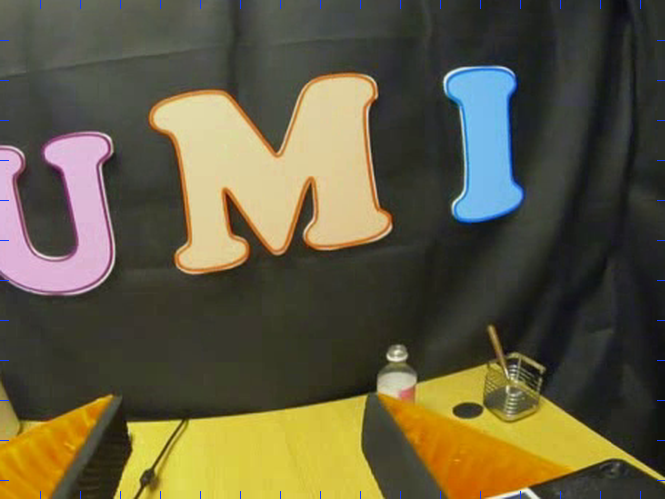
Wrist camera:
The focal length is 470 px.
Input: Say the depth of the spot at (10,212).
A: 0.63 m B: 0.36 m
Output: A: 0.63 m
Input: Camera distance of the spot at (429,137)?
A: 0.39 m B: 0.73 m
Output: B: 0.73 m
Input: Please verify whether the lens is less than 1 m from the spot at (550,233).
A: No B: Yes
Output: B: Yes
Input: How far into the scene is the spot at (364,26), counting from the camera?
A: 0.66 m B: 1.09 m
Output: A: 0.66 m
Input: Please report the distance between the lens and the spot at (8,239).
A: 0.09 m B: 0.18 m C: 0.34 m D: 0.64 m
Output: D: 0.64 m
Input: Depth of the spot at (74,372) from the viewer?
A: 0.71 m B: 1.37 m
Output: A: 0.71 m
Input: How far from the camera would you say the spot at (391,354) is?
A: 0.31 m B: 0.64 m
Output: B: 0.64 m
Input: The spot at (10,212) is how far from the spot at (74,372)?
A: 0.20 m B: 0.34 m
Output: B: 0.34 m
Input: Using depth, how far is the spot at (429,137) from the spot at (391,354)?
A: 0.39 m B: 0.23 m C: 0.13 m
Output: A: 0.39 m
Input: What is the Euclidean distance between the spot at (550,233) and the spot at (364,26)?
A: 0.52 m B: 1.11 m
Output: A: 0.52 m
